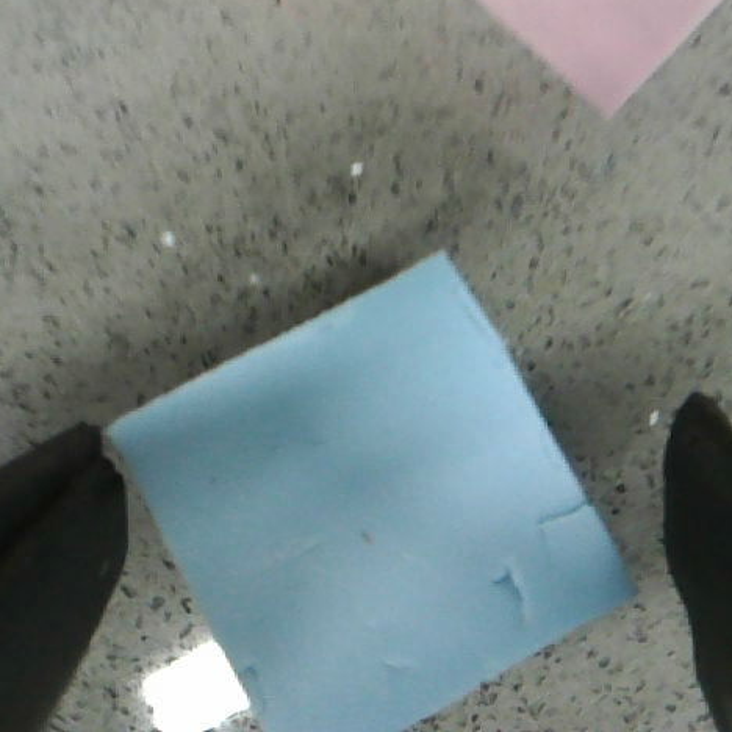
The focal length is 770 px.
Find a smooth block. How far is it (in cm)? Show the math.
Position in the image: (383, 532)
Opposite edges: (281, 337), (467, 691)
Span in the image = √((467 - 281)² + (691 - 337)²) = 400 px
Physical span ≈ 5.9 cm
Depth = focal length · physical span / span in the image = 770 · 5.9 / 400 = 11.4 cm
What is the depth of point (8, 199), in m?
0.177
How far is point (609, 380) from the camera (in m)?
0.180
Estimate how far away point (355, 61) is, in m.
0.186
